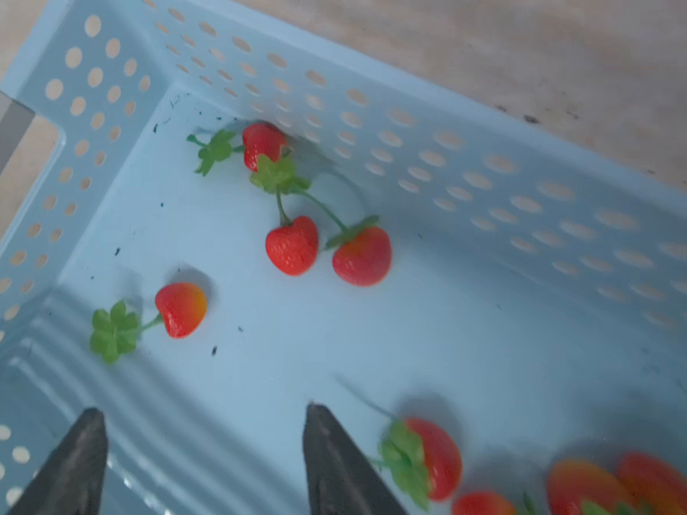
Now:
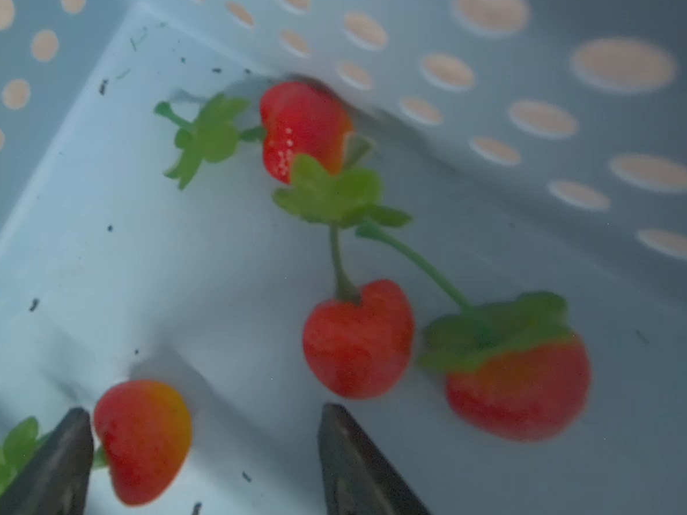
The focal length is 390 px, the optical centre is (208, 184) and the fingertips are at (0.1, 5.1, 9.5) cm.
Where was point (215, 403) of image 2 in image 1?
[219, 293]
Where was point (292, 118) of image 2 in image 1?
[257, 139]
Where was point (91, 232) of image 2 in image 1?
[150, 207]
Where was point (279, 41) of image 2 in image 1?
[249, 105]
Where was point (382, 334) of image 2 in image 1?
[304, 241]
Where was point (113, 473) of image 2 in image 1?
[167, 324]
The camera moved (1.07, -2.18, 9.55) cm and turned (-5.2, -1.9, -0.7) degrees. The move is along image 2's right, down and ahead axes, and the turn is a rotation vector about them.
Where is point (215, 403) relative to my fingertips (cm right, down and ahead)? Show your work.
Match in image 1: (219, 293)
Lens distortion: small
With the camera's turn undone = (219, 293) rotated by (5.2, 1.9, 0.7) degrees = (231, 256)
Shift in y = 256 − 403 = -147 px
Pixels from centre = 256 − 184 = 72 px
Depth = (focal length × move down − pixels from centre × move ahead) / shift = (390 × (-2.18) − 72 × 9.55) / (-147) = (-850.2 − 687.6) / (-147) = -1537.8 / (-147) = 10.5 cm
Right of the camera ≈ 0.2 cm
Down from the camera ≈ 5.5 cm
From the fingertips = (right, down, depth) − fingertips = (0.2, 5.5, 10.5) − (0.1, 5.1, 9.5) = (0.1, 0.4, 1.0) cm
Would the fingertips close on that exact spot? maybe
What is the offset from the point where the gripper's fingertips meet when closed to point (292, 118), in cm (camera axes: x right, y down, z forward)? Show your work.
Match in image 1: (257, 139)
Lens distortion: small
With the camera's turn undone = (257, 139) rotated by (5.2, 1.9, 0.7) degrees = (272, 103)
Shift in x = 272 − 292 = -20 px
Pixels from centre = 272 − 208 = 64 px
Depth = (focal length × move right − pixels from centre × move ahead) / shift = (390 × 1.07 − 64 × 9.55) / (-20) = (417.3 − 611.2) / (-20) = -193.9 / (-20) = 9.7 cm
Right of the camera = (x − centre x) × depth / focal length = (292 − 208) × 9.7 / 390 = 2.1 cm
Down from the camera = (y − centre y) × depth / focal length = (118 − 184) × 9.7 / 390 = -1.6 cm
From the fingertips = (right, down, depth) − fingertips = (2.1, -1.6, 9.7) − (0.1, 5.1, 9.5) = (2.0, -6.7, 0.2) cm
Would the fingertips close on that exact spot? no
